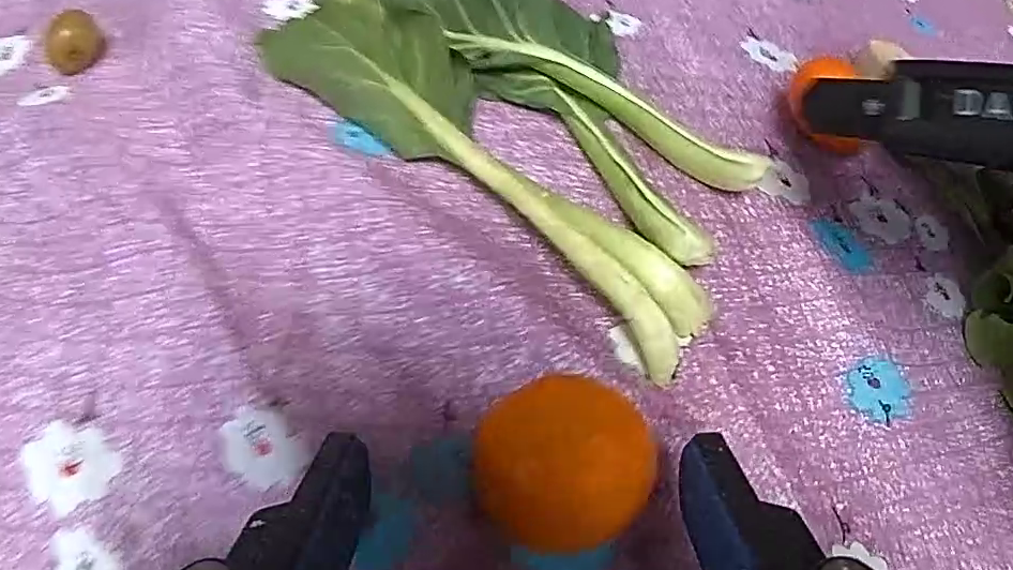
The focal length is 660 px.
The width across the orange at pixel (564, 463) works out to 3.6 cm.
The photo places the orange at pixel (564, 463) at a depth of 11.4 cm.
Of the kiwi at pixel (75, 39) and the purple flowered tablecloth at pixel (121, 238), the lower depth value goes to the purple flowered tablecloth.
